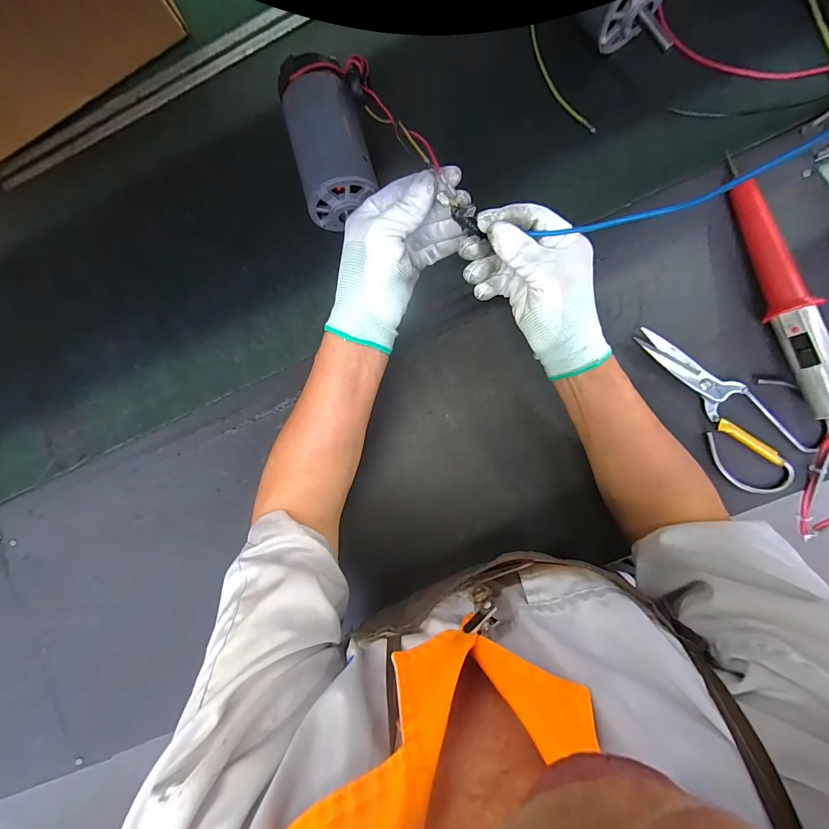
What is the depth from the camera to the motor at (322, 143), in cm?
41.0
